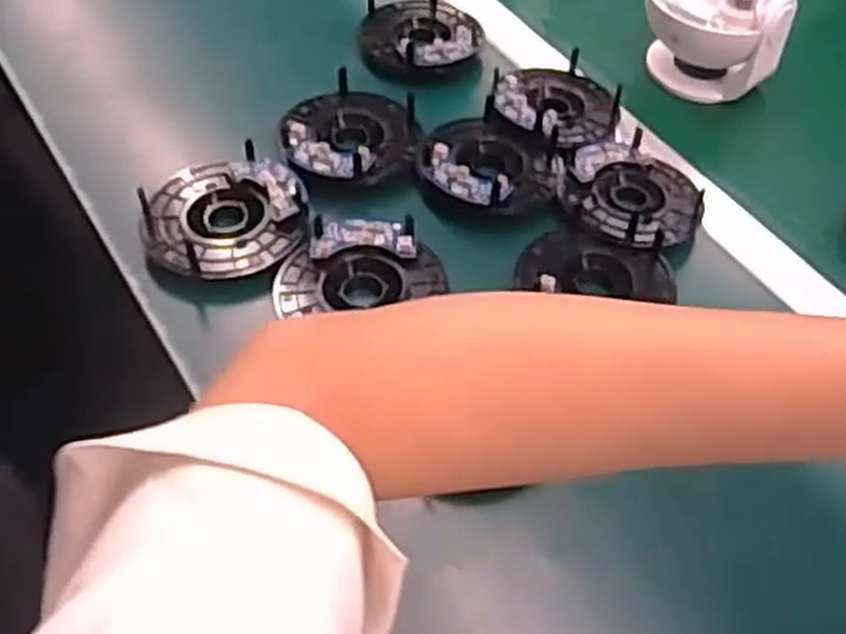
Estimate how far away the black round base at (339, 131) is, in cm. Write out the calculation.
Edges: (277, 133), (417, 133)
True size ≈ 10.1 cm
Apparent size = 417 - 277 = 140 px
Focal length ≈ 910 px
Distance = focal length × true size / apparent size = 910 × 10.1 / 140 = 65.7 cm
